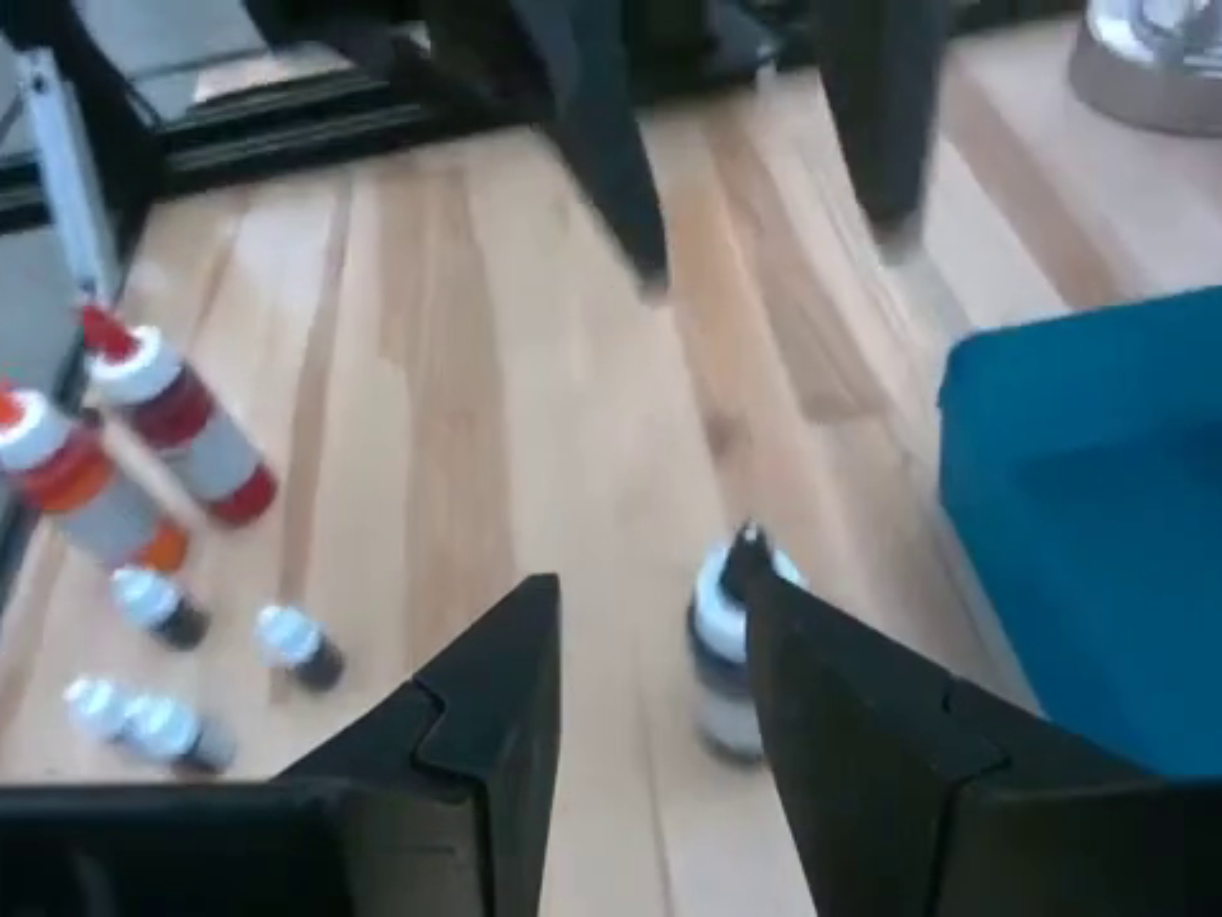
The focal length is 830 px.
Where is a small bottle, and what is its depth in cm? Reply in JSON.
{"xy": [299, 648], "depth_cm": 29.5}
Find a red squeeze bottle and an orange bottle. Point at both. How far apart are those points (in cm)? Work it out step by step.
Red squeeze bottle: at (151, 385), depth ≈ 31.0 cm
Orange bottle: at (39, 447), depth ≈ 29.8 cm
Gap across the image ≈ 4.2 cm
Depth gap = 31.0 - 29.8 = 1.2 cm
Straight-line distance = √(gap across the image² + depth gap²) = √(4.2² + 1.2²) = 4.4 cm
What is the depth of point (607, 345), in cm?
40.6
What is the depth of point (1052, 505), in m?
0.313
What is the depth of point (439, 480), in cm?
37.1
